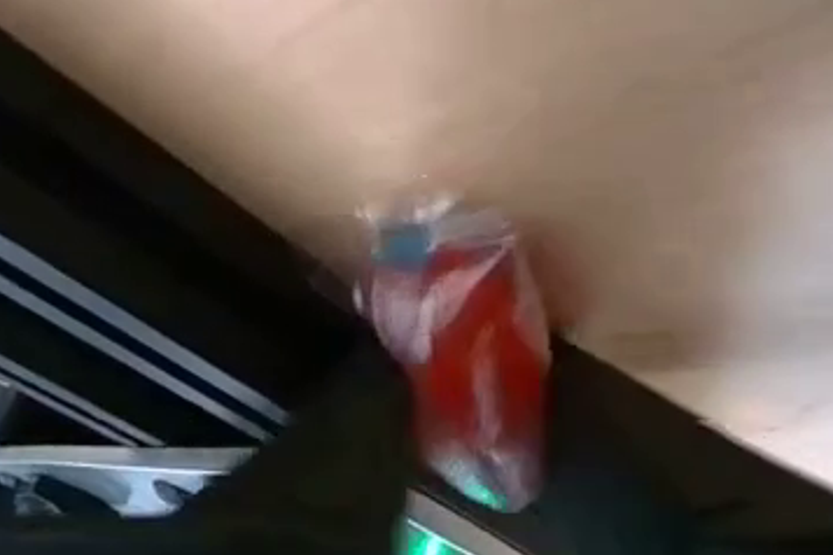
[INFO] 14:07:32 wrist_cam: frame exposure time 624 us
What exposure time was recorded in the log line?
624 us

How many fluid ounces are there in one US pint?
16 fluid ounces

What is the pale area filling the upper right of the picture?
A beige, wood-like surface

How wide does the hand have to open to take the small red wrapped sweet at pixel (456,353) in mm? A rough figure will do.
approx. 16 millimetres

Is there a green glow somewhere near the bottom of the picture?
Yes, there is a green glow near the bottom.

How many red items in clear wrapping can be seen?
There is one red item in clear wrapping.

